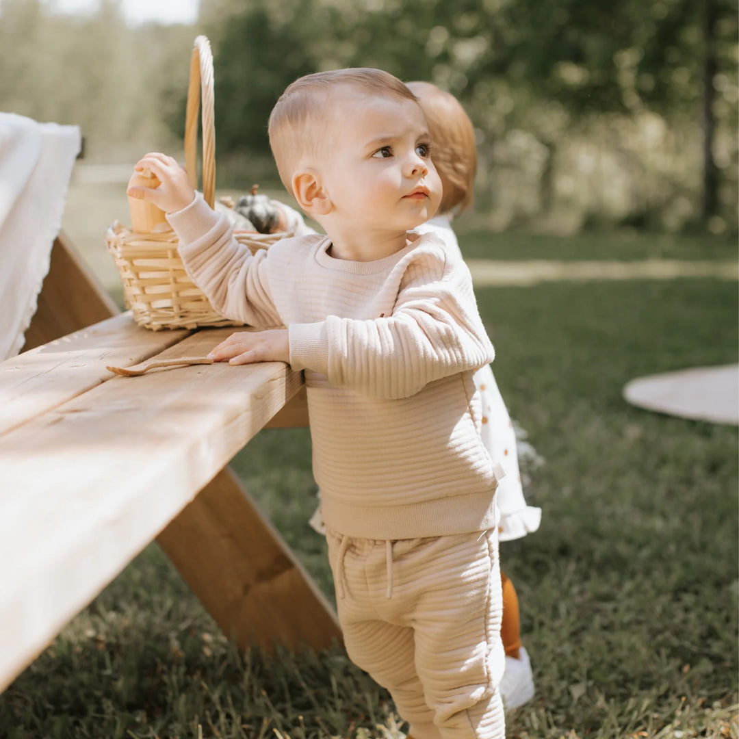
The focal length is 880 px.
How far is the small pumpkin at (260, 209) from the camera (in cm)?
172.3
